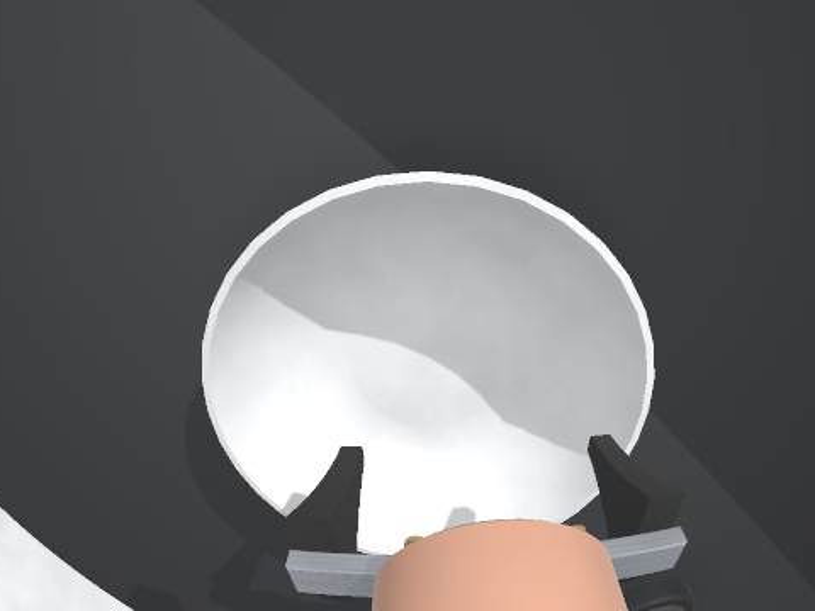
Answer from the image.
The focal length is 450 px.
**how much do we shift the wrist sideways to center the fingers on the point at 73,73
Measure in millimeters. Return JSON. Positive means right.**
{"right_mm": -180}

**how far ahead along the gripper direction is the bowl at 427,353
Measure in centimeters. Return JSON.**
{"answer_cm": 5.9}

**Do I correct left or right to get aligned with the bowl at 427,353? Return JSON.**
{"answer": "left"}

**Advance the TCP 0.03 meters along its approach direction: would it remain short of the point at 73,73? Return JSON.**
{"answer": true}

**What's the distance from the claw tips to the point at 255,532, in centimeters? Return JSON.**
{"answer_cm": 18.8}

